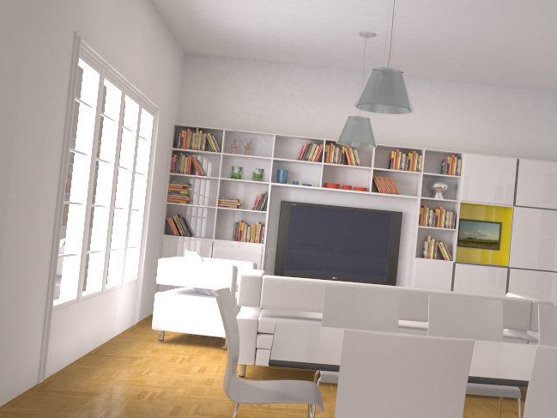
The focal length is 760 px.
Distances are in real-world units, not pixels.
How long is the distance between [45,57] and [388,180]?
592 centimetres

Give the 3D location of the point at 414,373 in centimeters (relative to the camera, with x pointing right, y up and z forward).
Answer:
(49, -59, 271)

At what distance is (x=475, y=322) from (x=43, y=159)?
119 inches

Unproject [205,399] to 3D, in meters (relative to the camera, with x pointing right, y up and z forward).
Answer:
(-0.51, -1.35, 5.44)

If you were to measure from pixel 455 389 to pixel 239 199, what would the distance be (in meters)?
7.76

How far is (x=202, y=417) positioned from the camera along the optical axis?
4.94 m

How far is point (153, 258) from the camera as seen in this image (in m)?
9.62

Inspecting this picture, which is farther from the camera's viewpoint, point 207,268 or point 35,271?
point 207,268

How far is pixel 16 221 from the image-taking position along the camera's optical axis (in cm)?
482

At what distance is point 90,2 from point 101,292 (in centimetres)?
267

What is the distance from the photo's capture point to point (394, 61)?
9.63m

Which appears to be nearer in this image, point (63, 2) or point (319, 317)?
point (63, 2)

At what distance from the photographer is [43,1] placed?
4.90 meters

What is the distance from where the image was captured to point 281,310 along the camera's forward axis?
6.83 metres

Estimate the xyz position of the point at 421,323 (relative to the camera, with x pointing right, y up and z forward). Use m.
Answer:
(1.28, -1.02, 6.72)

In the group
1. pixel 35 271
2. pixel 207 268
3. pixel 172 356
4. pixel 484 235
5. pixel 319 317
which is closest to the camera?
pixel 35 271

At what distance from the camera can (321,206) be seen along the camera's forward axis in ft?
33.7

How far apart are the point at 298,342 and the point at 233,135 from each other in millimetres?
6998

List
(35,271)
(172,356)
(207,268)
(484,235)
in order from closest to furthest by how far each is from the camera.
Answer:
1. (35,271)
2. (172,356)
3. (207,268)
4. (484,235)

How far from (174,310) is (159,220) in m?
2.34

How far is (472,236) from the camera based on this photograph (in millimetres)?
10302

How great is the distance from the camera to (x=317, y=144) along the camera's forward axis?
34.1 ft

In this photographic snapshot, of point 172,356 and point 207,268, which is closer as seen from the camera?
point 172,356
